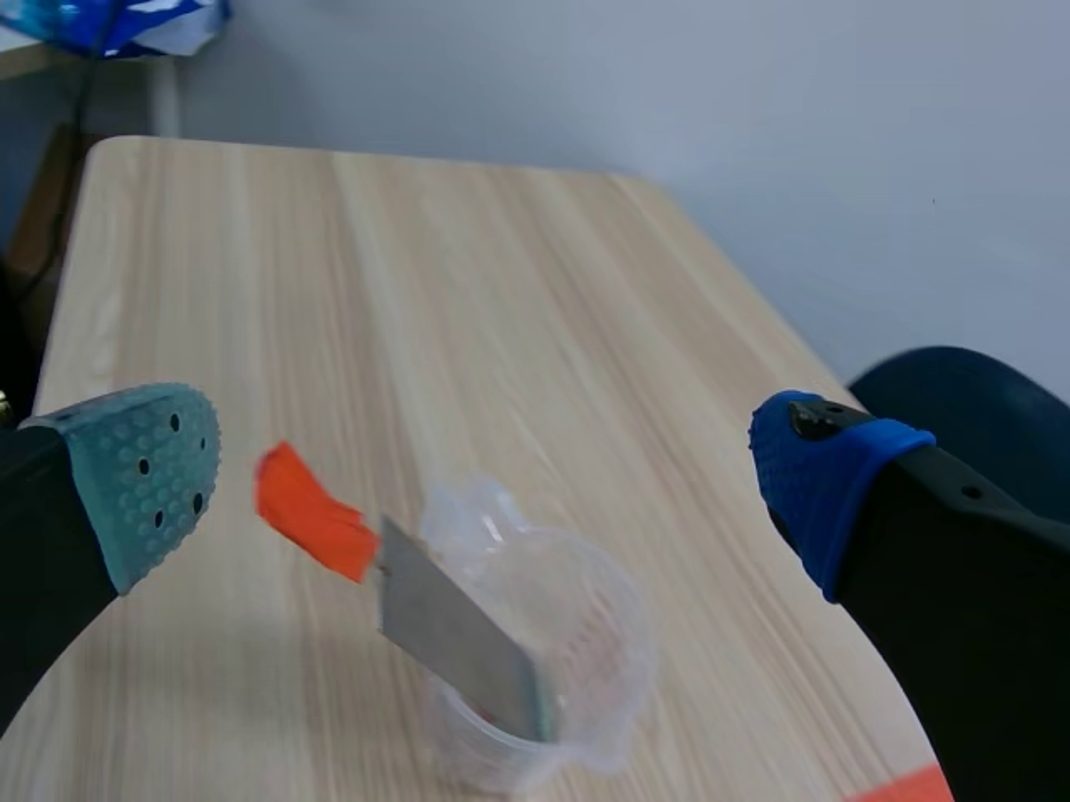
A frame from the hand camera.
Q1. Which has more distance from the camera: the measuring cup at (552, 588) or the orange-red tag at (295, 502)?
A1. The measuring cup.

